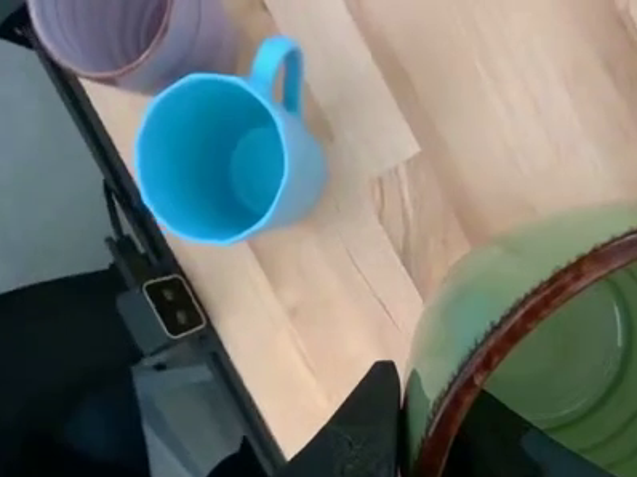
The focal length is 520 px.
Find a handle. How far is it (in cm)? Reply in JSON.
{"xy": [280, 48], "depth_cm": 26.7}
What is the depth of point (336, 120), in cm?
34.6
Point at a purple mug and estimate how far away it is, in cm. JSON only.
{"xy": [120, 32], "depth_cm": 30.8}
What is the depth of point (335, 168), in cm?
35.1
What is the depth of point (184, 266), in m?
0.39
